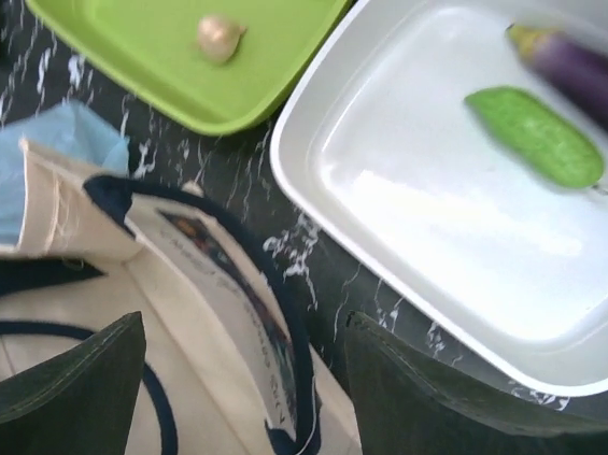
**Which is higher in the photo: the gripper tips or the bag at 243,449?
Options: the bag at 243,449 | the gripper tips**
the gripper tips

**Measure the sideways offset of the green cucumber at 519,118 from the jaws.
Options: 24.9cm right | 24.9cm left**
24.9cm right

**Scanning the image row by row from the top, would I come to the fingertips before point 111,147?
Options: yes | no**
no

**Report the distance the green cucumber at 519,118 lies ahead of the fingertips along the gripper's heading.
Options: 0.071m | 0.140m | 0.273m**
0.273m

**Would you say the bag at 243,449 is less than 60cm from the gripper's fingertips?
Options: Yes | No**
Yes

